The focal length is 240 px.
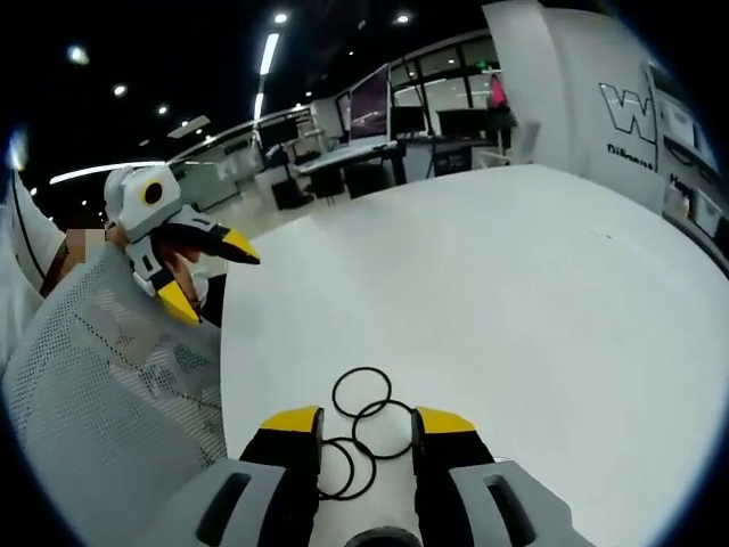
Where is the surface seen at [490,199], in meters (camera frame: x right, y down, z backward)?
(0.251, -0.183, -0.424)

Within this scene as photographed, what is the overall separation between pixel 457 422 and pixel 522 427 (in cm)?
7.9

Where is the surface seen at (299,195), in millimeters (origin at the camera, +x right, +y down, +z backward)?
(-1094, -1487, -3516)

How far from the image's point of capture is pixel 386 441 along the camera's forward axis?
13.0 centimetres

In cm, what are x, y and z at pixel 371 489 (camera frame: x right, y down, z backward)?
(0.2, 11.7, -10.5)

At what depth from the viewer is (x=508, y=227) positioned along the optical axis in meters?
0.320

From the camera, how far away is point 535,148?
1.357 meters

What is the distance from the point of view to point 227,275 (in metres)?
0.367

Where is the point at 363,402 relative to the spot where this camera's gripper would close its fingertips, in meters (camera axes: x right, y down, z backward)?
(-0.007, 0.018, -0.030)

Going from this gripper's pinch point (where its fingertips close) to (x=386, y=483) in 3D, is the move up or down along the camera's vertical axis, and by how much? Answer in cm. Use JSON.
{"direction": "down", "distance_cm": 5.2}

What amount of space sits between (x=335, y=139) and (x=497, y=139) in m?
4.013

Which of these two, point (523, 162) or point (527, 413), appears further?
point (523, 162)

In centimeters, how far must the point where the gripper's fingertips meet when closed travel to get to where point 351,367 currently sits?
5.9

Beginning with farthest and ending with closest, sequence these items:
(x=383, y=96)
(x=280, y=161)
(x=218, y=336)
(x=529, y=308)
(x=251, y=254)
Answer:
(x=280, y=161) > (x=383, y=96) > (x=218, y=336) > (x=251, y=254) > (x=529, y=308)

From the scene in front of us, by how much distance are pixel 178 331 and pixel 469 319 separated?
0.306 metres

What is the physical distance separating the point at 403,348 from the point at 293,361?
0.095m

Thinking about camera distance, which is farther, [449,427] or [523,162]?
[523,162]

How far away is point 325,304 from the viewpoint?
0.250 meters

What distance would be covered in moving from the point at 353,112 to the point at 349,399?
89.5 centimetres

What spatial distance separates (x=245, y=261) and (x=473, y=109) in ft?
10.056

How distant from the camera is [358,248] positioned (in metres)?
0.336

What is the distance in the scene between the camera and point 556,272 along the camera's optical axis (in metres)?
0.219

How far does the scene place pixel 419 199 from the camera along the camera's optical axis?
1.533ft

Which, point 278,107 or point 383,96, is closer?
point 383,96

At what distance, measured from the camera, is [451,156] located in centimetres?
179.2

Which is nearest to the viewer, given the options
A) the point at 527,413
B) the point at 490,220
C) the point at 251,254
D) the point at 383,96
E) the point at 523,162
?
the point at 527,413

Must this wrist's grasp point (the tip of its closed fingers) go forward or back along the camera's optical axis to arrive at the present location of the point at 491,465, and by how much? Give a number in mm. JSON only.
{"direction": "back", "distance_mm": 76}
